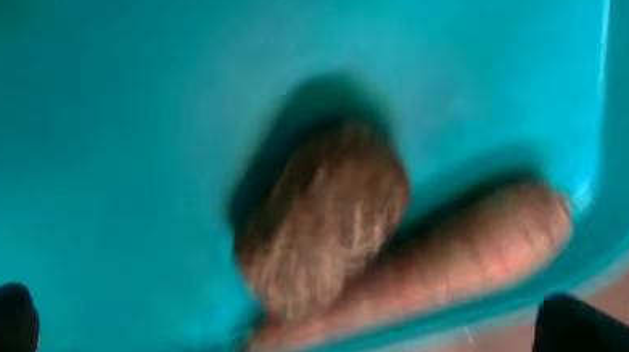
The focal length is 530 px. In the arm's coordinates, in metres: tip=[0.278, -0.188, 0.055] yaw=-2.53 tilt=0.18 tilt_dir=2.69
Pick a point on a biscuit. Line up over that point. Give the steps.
Biscuit: pixel (324, 214)
Going straight down, the gripper lands at: (266, 123)
Offset right in the image: about 0.014 m
Offset up in the image: about -0.012 m
Image right, in the arm's axes = (cos(yaw), sin(yaw)) = (cos(-2.53), sin(-2.53)) = (-0.819, -0.574)
Image up, in the arm's axes = (-sin(yaw), cos(yaw)) = (0.574, -0.819)
Move = offset right * image right + offset up * image up = 0.014 * (-0.819, -0.574) + (-0.012) * (0.574, -0.819) = (-0.018, 0.002) m
Target = tip + move = (0.278, -0.188) + (-0.018, 0.002) = (0.260, -0.186) m
Distance to move = sqrt((-0.018)^2 + 0.002^2) = 0.018 m
Lined up already (within 0.02 m)? 0.018 < 0.02, so yes
